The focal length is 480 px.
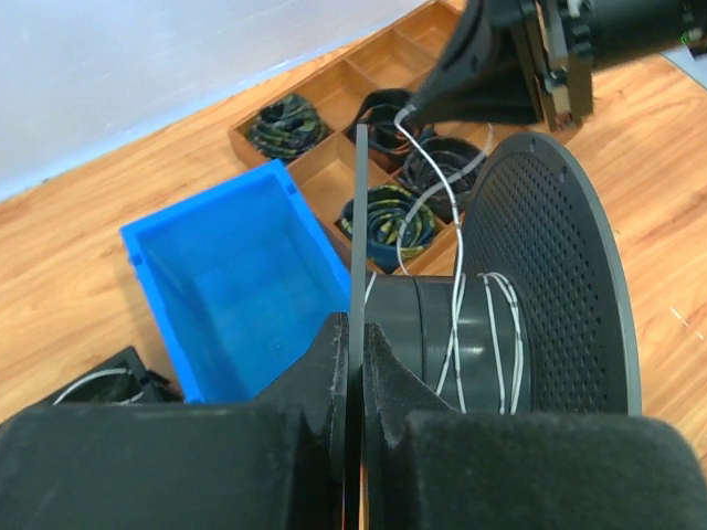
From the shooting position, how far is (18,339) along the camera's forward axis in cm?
47.9

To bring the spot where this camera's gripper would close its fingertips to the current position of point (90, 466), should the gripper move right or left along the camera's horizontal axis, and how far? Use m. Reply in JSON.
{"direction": "left", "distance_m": 0.018}

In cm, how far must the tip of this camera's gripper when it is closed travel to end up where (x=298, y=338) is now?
33.8

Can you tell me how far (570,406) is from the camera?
133 mm

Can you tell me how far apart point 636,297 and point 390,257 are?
27.5 centimetres

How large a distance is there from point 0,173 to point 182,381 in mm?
386

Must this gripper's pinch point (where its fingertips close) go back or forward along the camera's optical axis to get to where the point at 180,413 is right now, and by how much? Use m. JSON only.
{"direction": "back", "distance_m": 0.115}

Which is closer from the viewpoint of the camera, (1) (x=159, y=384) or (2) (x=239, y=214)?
(1) (x=159, y=384)

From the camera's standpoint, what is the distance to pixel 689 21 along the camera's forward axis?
0.616 feet

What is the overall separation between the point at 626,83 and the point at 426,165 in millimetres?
354

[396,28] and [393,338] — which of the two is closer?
[393,338]

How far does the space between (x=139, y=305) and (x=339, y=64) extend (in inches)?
14.50

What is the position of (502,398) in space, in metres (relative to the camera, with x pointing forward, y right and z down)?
(0.156, 0.049, 0.044)

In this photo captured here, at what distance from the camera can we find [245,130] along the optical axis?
1.814 ft

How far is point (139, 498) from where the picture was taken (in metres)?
0.030

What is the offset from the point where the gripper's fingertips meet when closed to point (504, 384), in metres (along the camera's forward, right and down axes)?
(0.009, 0.050, 0.020)

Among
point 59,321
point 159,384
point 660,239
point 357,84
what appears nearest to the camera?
point 159,384

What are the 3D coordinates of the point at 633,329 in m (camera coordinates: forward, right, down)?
(0.112, 0.067, 0.015)

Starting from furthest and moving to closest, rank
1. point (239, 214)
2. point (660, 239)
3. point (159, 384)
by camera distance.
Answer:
1. point (660, 239)
2. point (239, 214)
3. point (159, 384)

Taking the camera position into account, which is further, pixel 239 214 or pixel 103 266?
pixel 103 266

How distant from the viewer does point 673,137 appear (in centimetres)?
59.8

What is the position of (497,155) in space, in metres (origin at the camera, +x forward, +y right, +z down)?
(0.194, 0.059, -0.045)

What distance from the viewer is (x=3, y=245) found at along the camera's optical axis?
1.725 feet

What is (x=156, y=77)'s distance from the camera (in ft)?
1.833

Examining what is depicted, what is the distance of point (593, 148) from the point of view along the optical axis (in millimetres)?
590

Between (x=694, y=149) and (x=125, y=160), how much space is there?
705 mm

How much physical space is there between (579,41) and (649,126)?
0.525m
